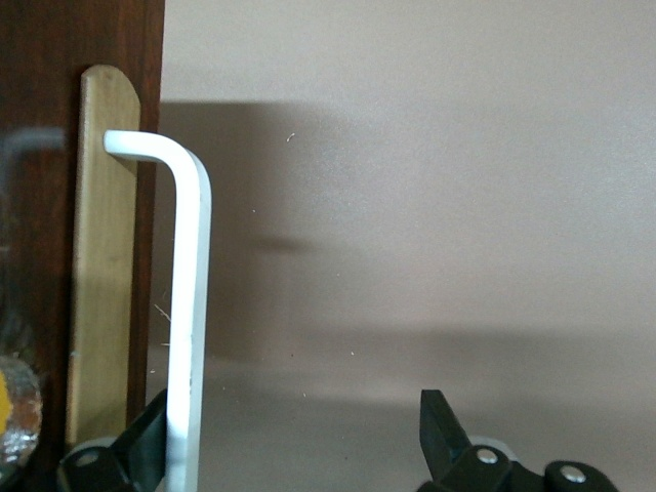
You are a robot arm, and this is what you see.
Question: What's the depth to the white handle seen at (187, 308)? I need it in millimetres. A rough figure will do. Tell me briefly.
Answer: The camera is 121 mm from the white handle seen at (187, 308).

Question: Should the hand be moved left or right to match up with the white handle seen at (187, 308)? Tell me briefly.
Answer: Pretty sure it's left.

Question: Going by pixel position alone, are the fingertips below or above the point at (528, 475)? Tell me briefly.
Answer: The fingertips appear above the point at (528, 475) in the photo.

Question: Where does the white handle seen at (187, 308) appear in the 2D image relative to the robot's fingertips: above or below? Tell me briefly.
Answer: The white handle seen at (187, 308) appears above the robot's fingertips in the 2D image.

